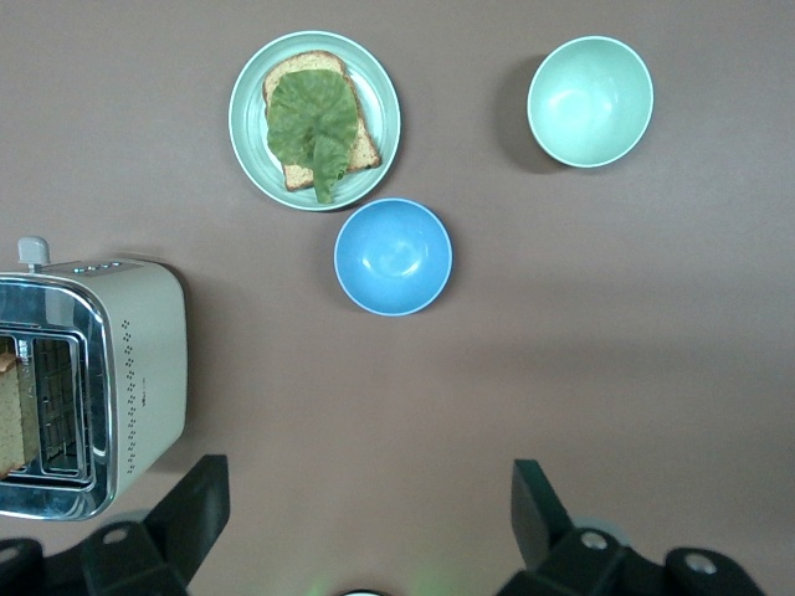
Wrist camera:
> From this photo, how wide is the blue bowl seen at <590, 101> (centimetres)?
Roughly 13.4 cm.
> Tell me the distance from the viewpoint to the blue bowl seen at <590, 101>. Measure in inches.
Its depth is about 21.9 in.
